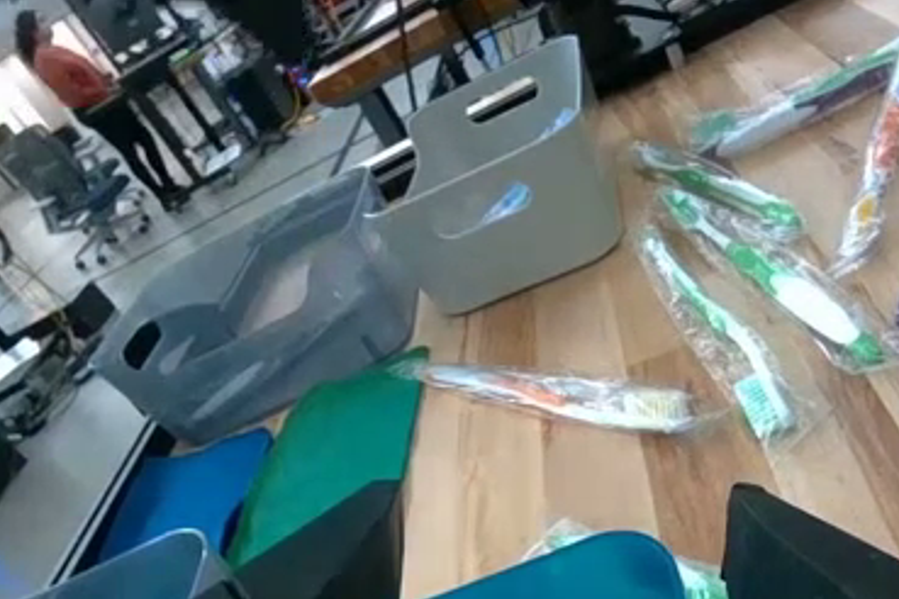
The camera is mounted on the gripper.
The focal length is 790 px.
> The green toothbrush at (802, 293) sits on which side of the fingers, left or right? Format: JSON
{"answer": "right"}
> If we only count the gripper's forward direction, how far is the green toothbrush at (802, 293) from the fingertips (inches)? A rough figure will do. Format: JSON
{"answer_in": 9}
